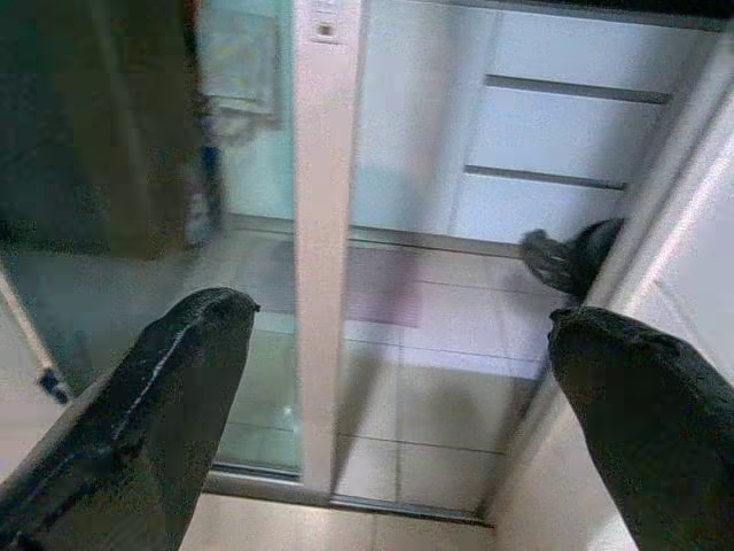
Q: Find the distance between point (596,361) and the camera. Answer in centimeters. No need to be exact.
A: Its depth is about 9 cm.
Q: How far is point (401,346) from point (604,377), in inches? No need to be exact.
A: They're about 36 in apart.
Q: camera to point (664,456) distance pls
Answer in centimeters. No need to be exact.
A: 7 cm.
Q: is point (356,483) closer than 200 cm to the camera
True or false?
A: true
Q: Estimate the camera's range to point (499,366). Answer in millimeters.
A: Around 962 mm.
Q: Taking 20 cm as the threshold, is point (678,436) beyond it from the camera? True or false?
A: false
